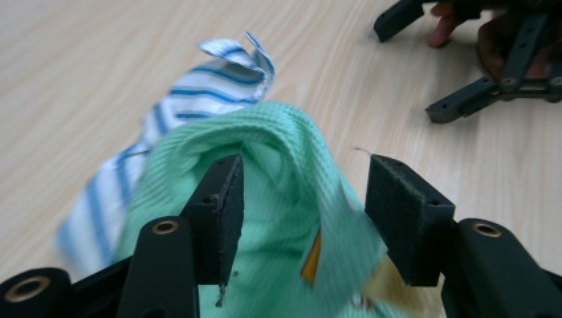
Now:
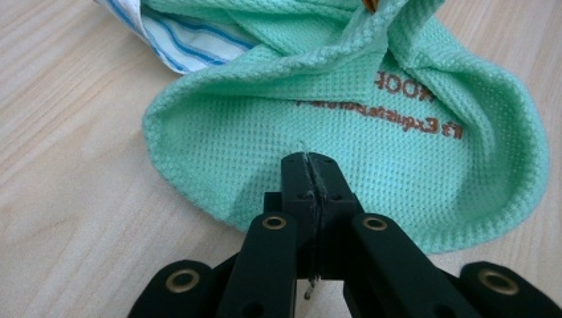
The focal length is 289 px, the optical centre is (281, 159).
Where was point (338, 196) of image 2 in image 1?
on the gripper
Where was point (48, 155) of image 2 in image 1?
out of view
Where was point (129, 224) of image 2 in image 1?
out of view
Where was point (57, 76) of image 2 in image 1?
out of view
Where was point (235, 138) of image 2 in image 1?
out of view
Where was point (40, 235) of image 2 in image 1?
out of view
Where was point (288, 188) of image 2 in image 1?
on the gripper
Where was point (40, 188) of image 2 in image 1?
out of view
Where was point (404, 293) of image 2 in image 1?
on the gripper
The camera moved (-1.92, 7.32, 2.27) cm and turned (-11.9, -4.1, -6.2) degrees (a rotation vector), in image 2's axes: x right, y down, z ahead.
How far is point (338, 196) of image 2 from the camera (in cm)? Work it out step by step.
Match in image 1: it moves with the camera, so can't triangulate
Depth by eye ≈ 7.7 cm
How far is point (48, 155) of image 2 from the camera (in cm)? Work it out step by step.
Match in image 1: out of view, so can't triangulate
Depth by eye ≈ 11.1 cm
